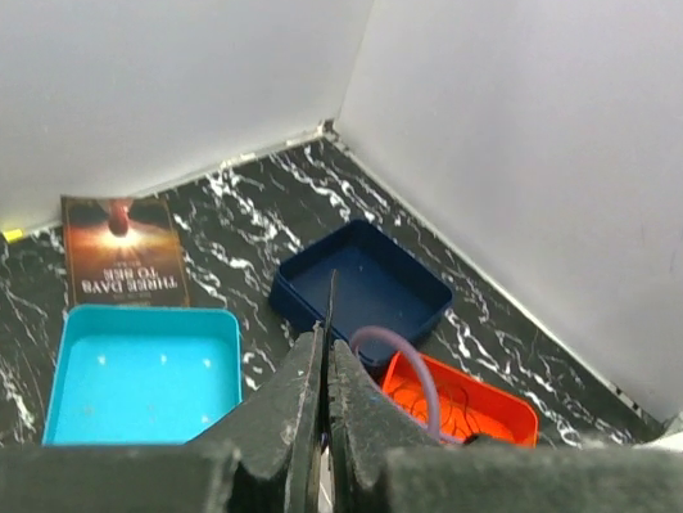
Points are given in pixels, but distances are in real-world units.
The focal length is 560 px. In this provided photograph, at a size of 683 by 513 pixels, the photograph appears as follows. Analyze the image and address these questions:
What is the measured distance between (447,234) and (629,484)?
3.109 ft

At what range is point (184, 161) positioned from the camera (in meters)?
0.86

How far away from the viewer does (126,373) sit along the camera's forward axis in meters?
0.61

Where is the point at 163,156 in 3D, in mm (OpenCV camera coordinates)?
(-265, -149, 826)

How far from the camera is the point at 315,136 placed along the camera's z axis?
101.8 centimetres

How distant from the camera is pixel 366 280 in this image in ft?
2.64

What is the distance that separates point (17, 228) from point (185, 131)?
26.7 centimetres

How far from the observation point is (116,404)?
0.58 meters

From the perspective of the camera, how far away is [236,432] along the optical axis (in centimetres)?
7.9

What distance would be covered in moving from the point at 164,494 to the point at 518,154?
843 mm

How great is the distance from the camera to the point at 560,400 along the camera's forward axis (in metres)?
0.75

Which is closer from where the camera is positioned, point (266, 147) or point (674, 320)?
point (674, 320)

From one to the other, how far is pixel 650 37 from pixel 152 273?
0.66 meters

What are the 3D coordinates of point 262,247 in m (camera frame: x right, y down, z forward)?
(-0.114, -0.013, 0.800)

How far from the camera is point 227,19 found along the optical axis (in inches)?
29.28

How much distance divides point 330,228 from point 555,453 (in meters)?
0.83

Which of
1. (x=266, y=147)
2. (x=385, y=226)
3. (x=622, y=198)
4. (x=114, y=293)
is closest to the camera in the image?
(x=114, y=293)

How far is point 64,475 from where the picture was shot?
32 mm

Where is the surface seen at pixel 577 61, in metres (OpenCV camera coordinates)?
(0.298, -0.247, 0.711)

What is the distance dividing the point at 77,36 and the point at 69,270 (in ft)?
0.88

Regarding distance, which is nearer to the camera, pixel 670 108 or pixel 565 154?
pixel 670 108

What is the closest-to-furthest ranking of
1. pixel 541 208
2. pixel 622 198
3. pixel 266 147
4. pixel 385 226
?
pixel 622 198 < pixel 541 208 < pixel 385 226 < pixel 266 147
